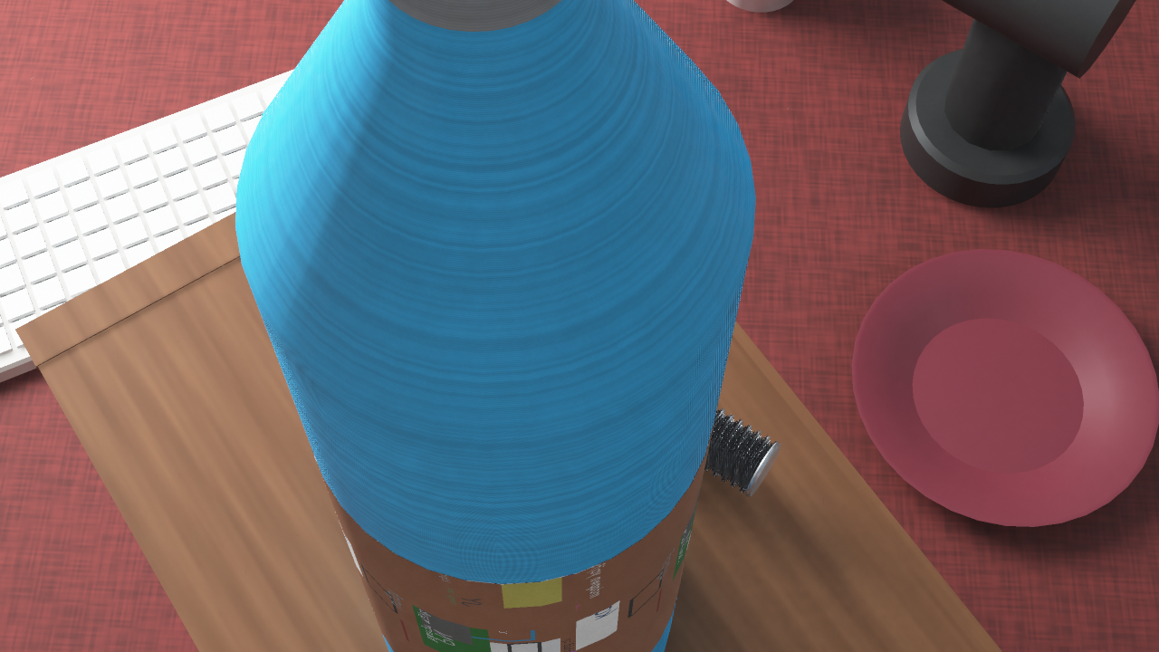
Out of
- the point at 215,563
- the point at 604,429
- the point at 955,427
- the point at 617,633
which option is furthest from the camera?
the point at 955,427

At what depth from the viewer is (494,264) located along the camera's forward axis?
0.22m

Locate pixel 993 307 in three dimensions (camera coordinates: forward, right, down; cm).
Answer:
(92.1, 24.8, -1.1)

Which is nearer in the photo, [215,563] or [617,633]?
[617,633]

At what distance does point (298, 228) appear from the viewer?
23.7 centimetres

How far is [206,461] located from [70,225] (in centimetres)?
49.3

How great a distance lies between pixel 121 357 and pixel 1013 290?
0.58 metres

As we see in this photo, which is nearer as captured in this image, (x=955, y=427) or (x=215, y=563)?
(x=215, y=563)

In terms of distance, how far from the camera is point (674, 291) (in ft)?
0.79

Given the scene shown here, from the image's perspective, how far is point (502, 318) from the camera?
229 millimetres

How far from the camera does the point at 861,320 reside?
92.4 centimetres

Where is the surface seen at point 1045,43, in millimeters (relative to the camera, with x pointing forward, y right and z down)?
(824, 249, -151)

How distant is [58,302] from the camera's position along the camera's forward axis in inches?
35.78

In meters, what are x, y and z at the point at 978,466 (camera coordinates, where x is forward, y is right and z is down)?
(0.877, 0.227, 0.080)

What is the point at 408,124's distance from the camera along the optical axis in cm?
21.3

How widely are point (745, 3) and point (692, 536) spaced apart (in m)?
0.62

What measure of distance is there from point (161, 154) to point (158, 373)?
484mm

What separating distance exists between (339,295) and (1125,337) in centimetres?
75.4

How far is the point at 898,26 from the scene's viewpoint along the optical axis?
1.02 meters

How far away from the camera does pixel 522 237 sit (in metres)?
0.22

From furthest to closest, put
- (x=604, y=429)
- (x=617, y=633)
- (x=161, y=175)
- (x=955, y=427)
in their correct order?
(x=161, y=175) → (x=955, y=427) → (x=617, y=633) → (x=604, y=429)

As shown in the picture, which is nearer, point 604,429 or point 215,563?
point 604,429

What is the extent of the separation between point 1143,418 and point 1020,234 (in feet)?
0.47
